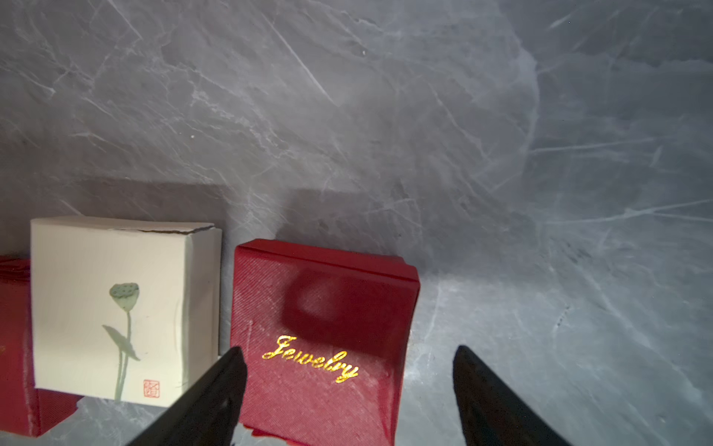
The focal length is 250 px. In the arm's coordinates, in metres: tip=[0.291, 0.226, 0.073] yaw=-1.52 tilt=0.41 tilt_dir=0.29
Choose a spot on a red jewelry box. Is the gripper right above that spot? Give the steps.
Red jewelry box: at (324, 340)
Spot straight below the gripper: (354, 337)
Offset right in the image: about -0.014 m
Offset up in the image: about -0.002 m
Image right, in the arm's axes = (cos(yaw), sin(yaw)) = (cos(-1.52), sin(-1.52)) = (0.051, -0.999)
Image up, in the arm's axes = (-sin(yaw), cos(yaw)) = (0.999, 0.051)
Move = offset right * image right + offset up * image up = -0.014 * (0.051, -0.999) + (-0.002) * (0.999, 0.051) = (-0.003, 0.014) m
Target = tip + move = (0.291, 0.226) + (-0.003, 0.014) = (0.288, 0.240) m
Distance to move = sqrt((-0.003)^2 + 0.014^2) = 0.014 m
Lined up (within 0.02 m)? 0.014 < 0.02, so yes
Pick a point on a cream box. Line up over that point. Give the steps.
Cream box: at (108, 301)
Spot straight below the gripper: (354, 337)
Offset right in the image: about -0.128 m
Offset up in the image: about 0.006 m
Image right, in the arm's axes = (cos(yaw), sin(yaw)) = (cos(-1.52), sin(-1.52)) = (0.051, -0.999)
Image up, in the arm's axes = (-sin(yaw), cos(yaw)) = (0.999, 0.051)
Move = offset right * image right + offset up * image up = -0.128 * (0.051, -0.999) + 0.006 * (0.999, 0.051) = (-0.001, 0.128) m
Target = tip + move = (0.291, 0.226) + (-0.001, 0.128) = (0.290, 0.354) m
Distance to move = sqrt((-0.001)^2 + 0.128^2) = 0.128 m
Lined up to begin with (within 0.02 m)? 0.128 >= 0.02, so no
